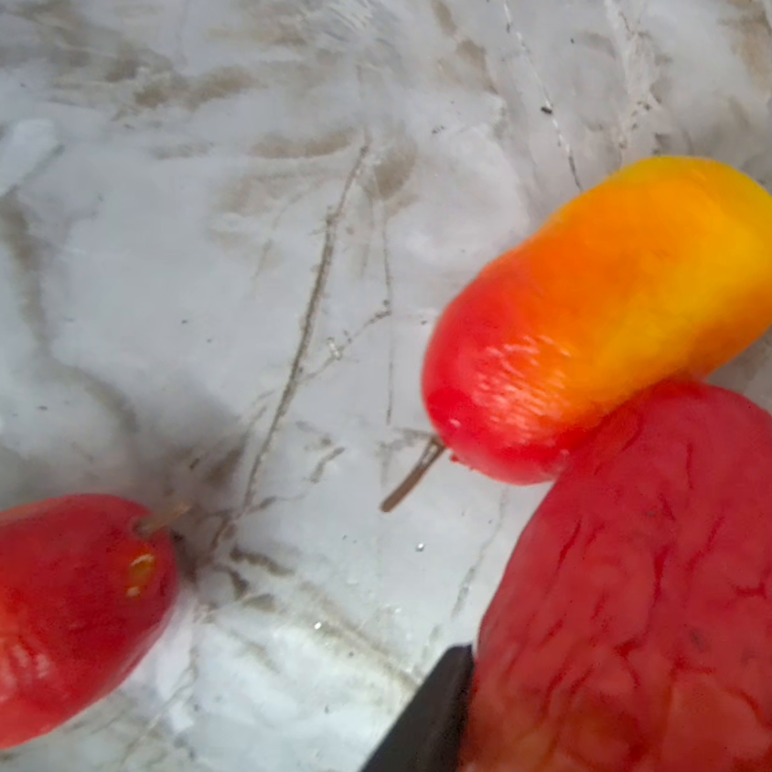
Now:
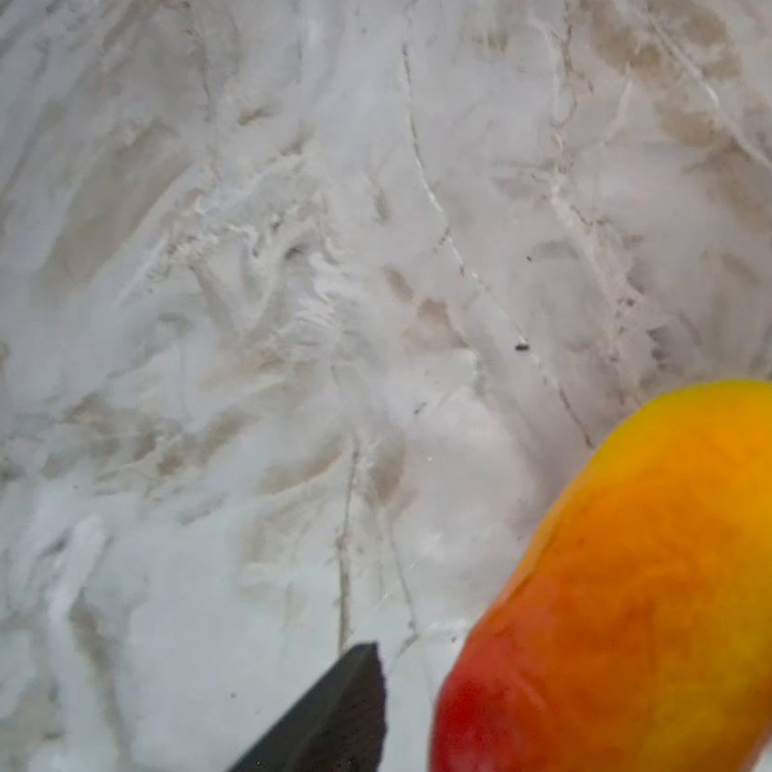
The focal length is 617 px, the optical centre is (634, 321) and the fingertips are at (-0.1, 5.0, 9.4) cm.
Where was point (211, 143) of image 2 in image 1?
out of view
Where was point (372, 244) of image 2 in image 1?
out of view
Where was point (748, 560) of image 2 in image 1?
[707, 252]
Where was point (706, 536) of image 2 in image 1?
[683, 228]
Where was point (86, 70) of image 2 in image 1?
out of view
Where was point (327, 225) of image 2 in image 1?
out of view
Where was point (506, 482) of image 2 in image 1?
[503, 213]
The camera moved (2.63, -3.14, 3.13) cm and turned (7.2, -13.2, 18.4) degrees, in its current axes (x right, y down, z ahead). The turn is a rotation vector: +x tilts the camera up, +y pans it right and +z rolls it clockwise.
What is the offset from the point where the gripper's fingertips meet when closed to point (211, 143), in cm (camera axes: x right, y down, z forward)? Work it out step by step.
In image 1: out of view, so can't triangulate
Depth by eye ≈ 16.8 cm
Right of the camera ≈ -11.5 cm
Down from the camera ≈ -4.6 cm
From the fingertips = (right, down, depth) − fingertips = (-11.5, -4.6, 16.8) − (-0.1, 5.0, 9.4) = (-11.4, -9.6, 7.4) cm
Between the fingers? no
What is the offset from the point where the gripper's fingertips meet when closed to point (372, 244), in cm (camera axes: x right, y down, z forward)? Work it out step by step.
In image 1: out of view, so can't triangulate
Depth by eye ≈ 14.6 cm
Right of the camera = (x − centre x) × depth / focal length = (372 − 634) × 14.6 / 617 = -6.2 cm
Down from the camera = (y − centre y) × depth / focal length = (244 − 321) × 14.6 / 617 = -1.8 cm
From the fingertips = (right, down, depth) − fingertips = (-6.2, -1.8, 14.6) − (-0.1, 5.0, 9.4) = (-6.1, -6.8, 5.2) cm
Between the fingers? no
